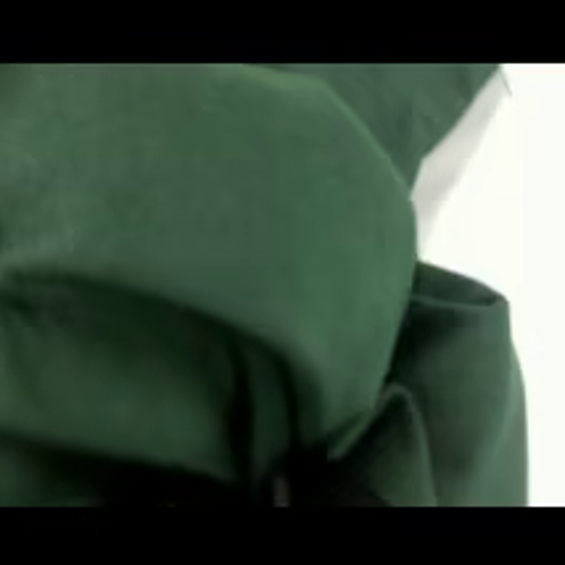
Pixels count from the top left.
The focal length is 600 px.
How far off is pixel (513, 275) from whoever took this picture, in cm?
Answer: 19.4 cm
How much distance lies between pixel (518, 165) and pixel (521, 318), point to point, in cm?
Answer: 4.9 cm
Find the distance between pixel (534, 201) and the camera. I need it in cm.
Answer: 19.7 cm
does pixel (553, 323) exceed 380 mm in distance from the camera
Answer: nope
